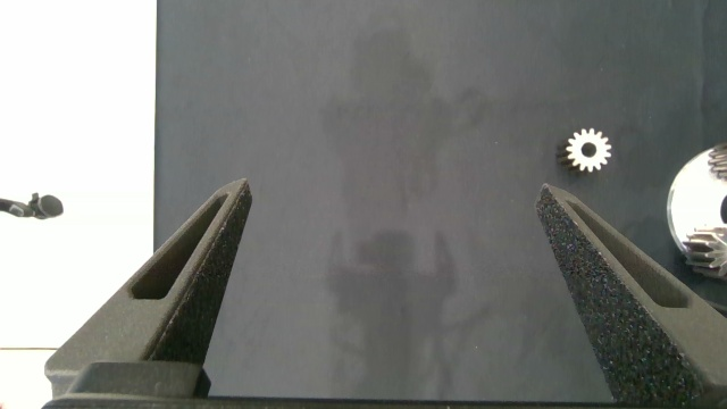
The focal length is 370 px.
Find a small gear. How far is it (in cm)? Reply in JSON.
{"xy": [586, 153], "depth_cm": 37.1}
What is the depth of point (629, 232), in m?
0.38
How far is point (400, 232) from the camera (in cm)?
39.9
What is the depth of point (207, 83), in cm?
42.5
